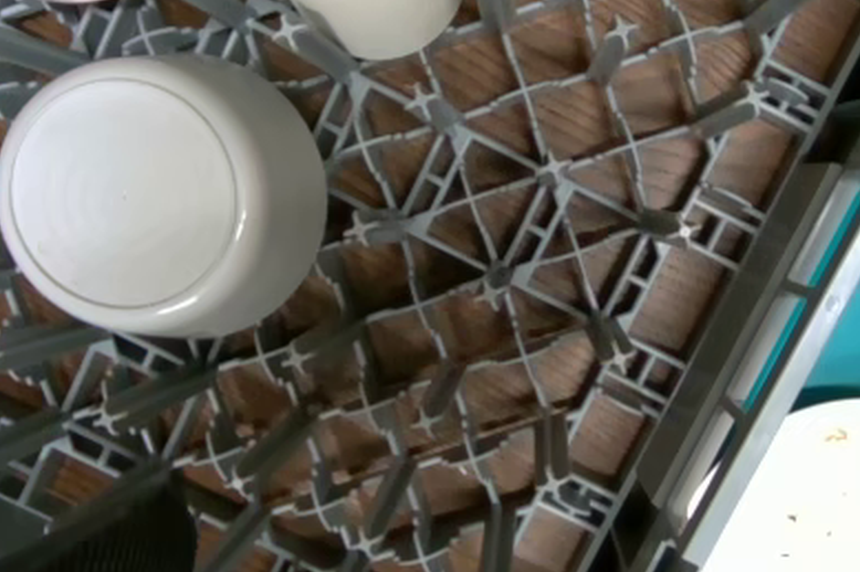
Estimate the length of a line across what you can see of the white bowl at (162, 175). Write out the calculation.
Real size: about 9.9 cm
Edge pixels: (161, 58), (161, 334)
Size in pixels = 334 - 58 = 276 px
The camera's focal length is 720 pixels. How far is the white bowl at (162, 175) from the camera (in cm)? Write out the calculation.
Distance from the camera = focal length * real size / size in pixels = 720 * 9.9 / 276 = 25.8 cm
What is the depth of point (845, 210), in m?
0.279
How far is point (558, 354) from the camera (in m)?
0.348
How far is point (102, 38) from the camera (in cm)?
33.0
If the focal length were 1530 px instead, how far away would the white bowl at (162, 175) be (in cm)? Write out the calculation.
Distance from the camera = focal length * real size / size in pixels = 1530 * 9.9 / 276 = 54.9 cm
